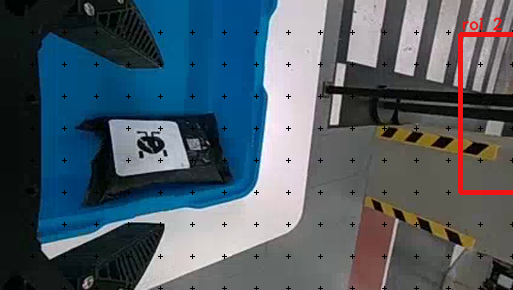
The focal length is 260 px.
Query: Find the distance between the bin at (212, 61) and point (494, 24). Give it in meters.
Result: 5.24 meters
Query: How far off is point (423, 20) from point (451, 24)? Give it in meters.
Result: 0.75 meters
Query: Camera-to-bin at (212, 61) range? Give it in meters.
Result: 0.31 meters
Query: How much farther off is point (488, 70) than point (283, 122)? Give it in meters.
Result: 3.80 meters
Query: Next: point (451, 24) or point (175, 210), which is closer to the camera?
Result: point (175, 210)
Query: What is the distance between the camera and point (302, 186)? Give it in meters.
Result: 0.48 meters
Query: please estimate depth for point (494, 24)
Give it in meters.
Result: 3.84 meters
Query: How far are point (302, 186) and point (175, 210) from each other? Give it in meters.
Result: 0.24 meters
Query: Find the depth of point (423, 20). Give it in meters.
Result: 2.41 meters
